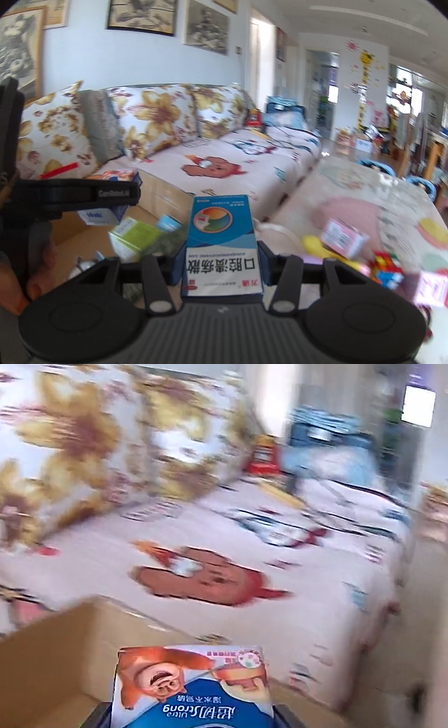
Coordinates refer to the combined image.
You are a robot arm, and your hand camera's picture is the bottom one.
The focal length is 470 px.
1. What's the camera's distance to the sofa at (219,556)?
~93.6 centimetres
2. What's the camera's distance to pixel (276,410)?
~277.7 centimetres
3. What's the camera's distance to pixel (294,598)?
~76.8 centimetres
4. What's the camera's distance to pixel (119,461)?
~93.3 centimetres
5. What's the camera's distance to pixel (380,542)?
~121.0 centimetres
6. What's the camera's distance to pixel (141,672)?
~12.5 centimetres
